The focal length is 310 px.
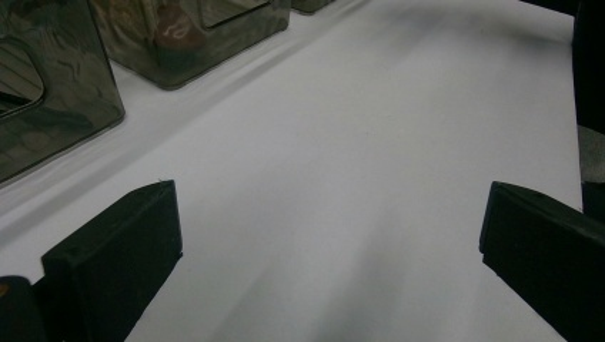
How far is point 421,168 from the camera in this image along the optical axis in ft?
0.640

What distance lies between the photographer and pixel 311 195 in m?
0.170

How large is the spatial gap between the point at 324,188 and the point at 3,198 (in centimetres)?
15.6

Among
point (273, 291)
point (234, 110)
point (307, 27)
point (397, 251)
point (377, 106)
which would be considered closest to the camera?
point (273, 291)

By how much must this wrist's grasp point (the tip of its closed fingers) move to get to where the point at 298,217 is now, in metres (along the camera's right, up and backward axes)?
(-0.012, -0.016, -0.046)

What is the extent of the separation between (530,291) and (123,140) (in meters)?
0.195

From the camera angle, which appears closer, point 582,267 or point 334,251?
point 582,267

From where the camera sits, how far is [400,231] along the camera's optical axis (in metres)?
0.162

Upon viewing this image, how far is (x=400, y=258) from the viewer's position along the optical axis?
0.497ft

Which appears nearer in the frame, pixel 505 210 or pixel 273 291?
pixel 505 210

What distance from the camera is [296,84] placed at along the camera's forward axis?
237 millimetres

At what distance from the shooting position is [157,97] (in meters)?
0.207

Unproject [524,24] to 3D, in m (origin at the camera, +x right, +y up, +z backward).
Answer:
(0.281, 0.186, -0.389)

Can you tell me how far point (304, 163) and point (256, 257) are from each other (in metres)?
0.066

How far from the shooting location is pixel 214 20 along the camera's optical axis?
0.697ft

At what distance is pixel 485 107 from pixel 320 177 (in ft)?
0.548

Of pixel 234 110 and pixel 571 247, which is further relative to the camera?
pixel 234 110

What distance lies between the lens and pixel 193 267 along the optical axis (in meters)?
0.136

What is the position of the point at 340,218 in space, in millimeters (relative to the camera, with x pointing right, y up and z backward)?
(20, -25, -163)

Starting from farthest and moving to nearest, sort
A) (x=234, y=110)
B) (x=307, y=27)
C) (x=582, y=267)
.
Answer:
(x=307, y=27) → (x=234, y=110) → (x=582, y=267)

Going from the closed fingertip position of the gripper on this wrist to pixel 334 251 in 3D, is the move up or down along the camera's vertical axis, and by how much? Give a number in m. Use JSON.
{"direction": "down", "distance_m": 0.031}

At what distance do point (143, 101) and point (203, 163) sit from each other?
0.069 metres

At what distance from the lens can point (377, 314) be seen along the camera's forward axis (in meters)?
0.132

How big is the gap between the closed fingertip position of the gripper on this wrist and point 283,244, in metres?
0.048

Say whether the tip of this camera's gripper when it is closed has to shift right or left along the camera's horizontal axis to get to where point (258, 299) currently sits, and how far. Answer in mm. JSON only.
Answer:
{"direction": "left", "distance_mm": 28}

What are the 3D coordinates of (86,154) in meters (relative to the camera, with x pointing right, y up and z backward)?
(-0.118, 0.009, -0.168)

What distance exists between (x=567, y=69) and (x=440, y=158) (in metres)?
0.240
